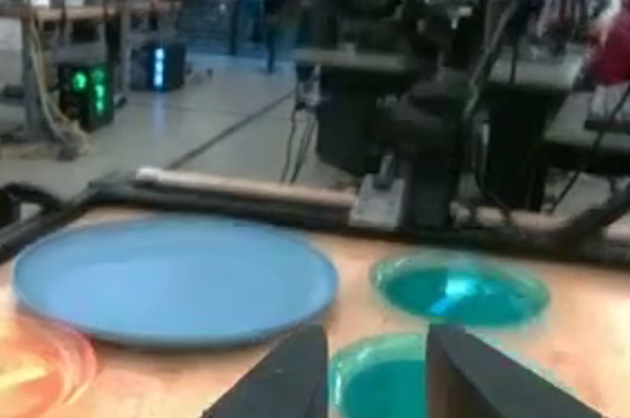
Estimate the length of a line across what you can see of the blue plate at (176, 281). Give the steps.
Physical span ≈ 25.6 cm
Edge pixels: (12, 282), (337, 282)
Span in the image = 337 − 12 = 325 px
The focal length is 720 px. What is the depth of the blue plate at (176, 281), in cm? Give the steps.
Depth = focal length × physical span / span in the image = 720 × 25.6 / 325 = 56.7 cm
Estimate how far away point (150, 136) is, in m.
4.939
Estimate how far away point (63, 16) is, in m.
4.630
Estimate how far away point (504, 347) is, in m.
0.556
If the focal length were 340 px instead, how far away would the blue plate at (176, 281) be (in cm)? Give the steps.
Depth = focal length × physical span / span in the image = 340 × 25.6 / 325 = 26.8 cm
